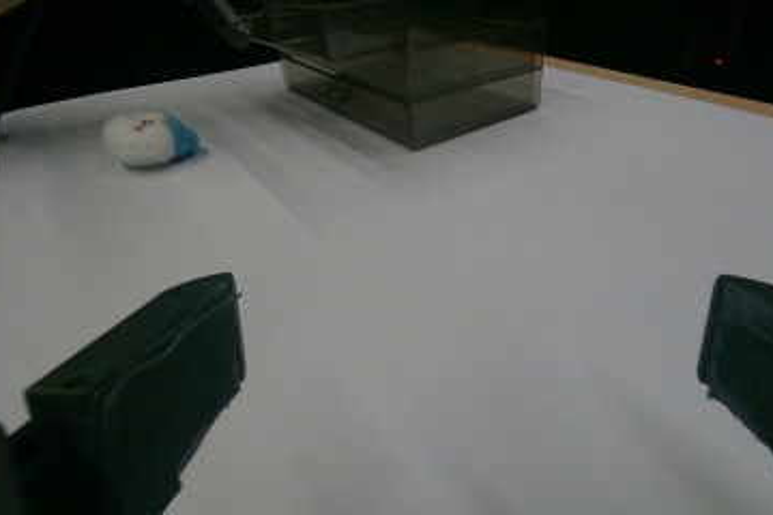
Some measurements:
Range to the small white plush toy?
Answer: 324 millimeters
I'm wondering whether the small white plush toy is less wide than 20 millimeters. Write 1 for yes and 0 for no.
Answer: 0
